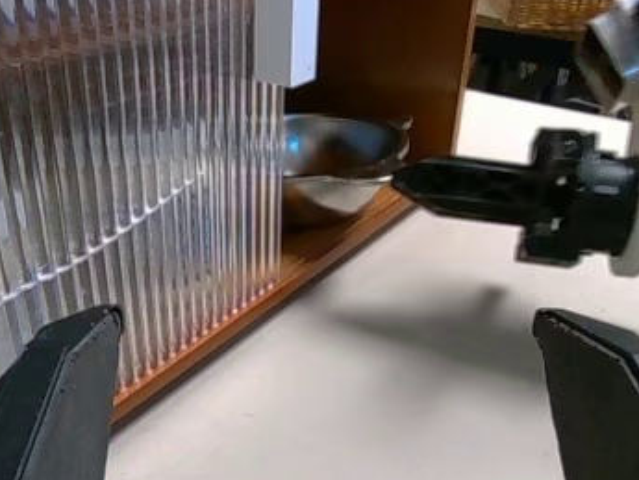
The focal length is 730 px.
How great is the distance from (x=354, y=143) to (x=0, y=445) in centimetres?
45.5

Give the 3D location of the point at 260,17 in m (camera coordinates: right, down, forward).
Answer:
(-0.025, -0.093, 0.311)

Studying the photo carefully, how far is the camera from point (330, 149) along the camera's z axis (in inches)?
20.17

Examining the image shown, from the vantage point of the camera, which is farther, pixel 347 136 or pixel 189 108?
pixel 347 136

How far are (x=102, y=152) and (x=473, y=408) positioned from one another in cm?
19.7

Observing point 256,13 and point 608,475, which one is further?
point 256,13

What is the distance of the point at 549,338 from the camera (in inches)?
4.30

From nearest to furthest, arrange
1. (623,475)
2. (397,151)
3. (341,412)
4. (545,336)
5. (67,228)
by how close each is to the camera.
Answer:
(623,475), (545,336), (67,228), (341,412), (397,151)

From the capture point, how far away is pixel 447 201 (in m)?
0.385

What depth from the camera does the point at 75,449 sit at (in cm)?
8.2

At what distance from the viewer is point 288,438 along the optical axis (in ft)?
1.012

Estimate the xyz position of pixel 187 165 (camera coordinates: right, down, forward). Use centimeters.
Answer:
(-5.4, -3.0, 29.9)

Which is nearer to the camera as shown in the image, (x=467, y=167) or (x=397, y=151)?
(x=467, y=167)

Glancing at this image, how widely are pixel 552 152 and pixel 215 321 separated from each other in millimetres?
183

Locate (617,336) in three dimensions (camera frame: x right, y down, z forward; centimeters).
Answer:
(3.8, 1.2, 9.4)

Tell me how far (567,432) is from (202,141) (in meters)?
0.228

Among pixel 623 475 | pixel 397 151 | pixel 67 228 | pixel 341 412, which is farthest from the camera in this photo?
pixel 397 151

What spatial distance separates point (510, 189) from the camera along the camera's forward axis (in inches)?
14.56

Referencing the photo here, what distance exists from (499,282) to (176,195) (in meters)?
0.223

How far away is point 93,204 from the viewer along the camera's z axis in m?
0.261

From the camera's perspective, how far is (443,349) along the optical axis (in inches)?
14.76

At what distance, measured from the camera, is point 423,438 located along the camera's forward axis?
0.313 metres

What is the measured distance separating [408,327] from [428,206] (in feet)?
0.214
